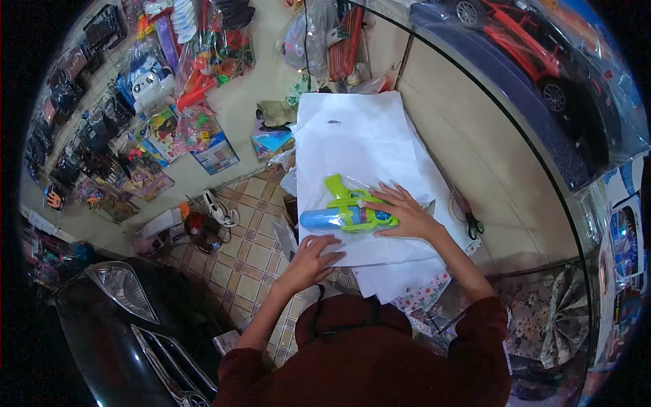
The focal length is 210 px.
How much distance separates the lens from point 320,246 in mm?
404

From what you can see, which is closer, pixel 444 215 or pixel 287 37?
pixel 444 215

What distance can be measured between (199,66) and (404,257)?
0.871 meters

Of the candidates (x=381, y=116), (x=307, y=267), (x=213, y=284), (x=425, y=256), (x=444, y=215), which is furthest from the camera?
(x=213, y=284)

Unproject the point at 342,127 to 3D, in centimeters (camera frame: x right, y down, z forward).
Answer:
(0.9, -21.0, 57.0)

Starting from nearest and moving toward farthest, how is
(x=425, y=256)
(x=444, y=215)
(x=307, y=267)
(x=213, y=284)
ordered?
(x=307, y=267) → (x=425, y=256) → (x=444, y=215) → (x=213, y=284)

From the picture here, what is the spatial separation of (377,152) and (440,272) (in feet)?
1.176

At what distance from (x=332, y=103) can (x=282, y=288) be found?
1.666ft

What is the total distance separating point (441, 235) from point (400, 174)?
20.6 centimetres

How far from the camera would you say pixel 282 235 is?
1.311 meters

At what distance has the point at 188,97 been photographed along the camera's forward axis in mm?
623

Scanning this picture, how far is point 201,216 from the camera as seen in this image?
4.275 feet

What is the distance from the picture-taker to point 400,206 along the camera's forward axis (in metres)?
0.433

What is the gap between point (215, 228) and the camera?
4.485 ft

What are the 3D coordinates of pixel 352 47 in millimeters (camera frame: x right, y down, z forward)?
(41, -470, 509)

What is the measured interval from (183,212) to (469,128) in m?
1.867

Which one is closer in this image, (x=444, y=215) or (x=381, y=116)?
(x=444, y=215)

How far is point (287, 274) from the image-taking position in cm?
38.6

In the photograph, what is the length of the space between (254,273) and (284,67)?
52.60 inches

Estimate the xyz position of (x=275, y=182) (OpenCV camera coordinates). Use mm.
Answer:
(-505, -154, 1592)

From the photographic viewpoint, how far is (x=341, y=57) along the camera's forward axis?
53.7 cm

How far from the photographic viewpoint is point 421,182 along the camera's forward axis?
52.5 cm

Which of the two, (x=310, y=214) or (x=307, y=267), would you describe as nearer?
(x=307, y=267)
